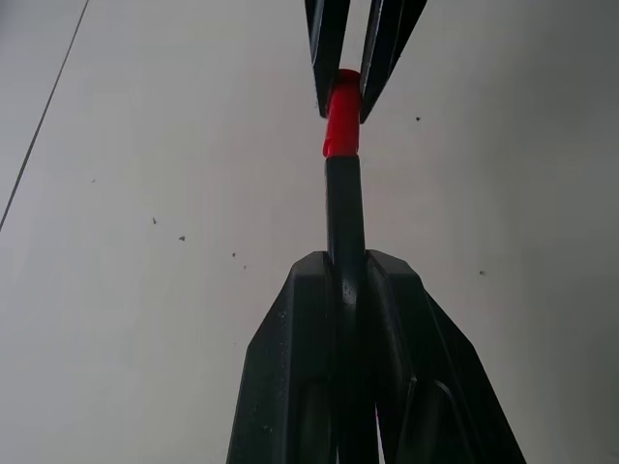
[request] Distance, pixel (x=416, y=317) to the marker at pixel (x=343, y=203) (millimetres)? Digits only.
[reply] 38
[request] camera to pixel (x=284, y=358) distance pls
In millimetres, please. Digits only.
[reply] 61
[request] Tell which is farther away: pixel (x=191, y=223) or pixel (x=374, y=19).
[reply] pixel (x=191, y=223)
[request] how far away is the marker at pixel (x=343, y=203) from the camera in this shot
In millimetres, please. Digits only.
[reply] 96
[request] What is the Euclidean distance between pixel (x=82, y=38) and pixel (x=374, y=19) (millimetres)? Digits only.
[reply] 234
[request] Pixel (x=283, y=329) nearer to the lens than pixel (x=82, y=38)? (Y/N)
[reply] Y
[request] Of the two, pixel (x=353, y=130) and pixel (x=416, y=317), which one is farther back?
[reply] pixel (x=353, y=130)
